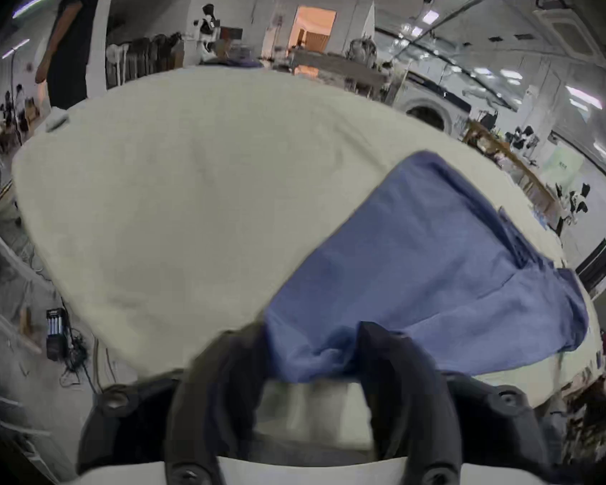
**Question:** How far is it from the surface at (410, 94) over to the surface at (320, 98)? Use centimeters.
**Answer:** Roughly 114.3 centimeters.

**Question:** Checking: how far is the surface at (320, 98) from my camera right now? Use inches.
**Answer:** Roughly 19.0 inches.

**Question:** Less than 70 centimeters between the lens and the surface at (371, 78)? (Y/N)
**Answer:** N.

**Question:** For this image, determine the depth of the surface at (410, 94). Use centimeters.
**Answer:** Roughly 107.9 centimeters.

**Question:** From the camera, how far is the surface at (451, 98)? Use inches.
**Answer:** Roughly 38.2 inches.

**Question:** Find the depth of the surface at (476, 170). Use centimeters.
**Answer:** Roughly 49.4 centimeters.

